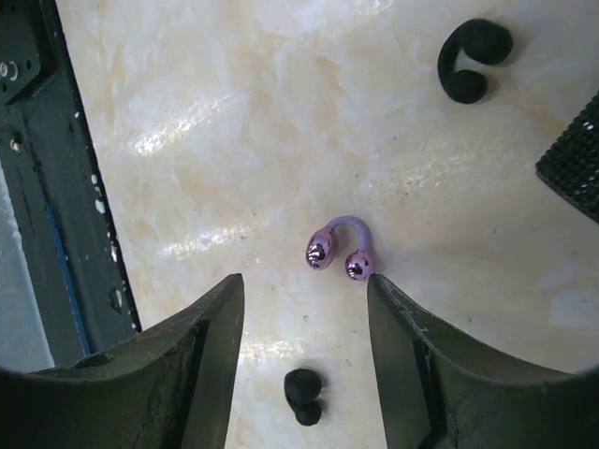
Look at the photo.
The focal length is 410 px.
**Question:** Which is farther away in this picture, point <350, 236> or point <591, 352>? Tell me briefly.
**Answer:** Point <350, 236>.

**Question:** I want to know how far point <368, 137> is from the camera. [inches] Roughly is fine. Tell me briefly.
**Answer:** I'd say 7 in.

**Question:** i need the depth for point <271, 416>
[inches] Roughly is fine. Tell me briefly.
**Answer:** It's roughly 9 in from the lens.

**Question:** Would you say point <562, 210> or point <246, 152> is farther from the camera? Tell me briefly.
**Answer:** Point <246, 152> is farther.

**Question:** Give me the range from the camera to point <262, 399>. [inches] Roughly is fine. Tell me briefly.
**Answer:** Roughly 9 in.

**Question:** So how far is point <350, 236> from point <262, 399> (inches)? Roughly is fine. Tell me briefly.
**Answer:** approx 4 in

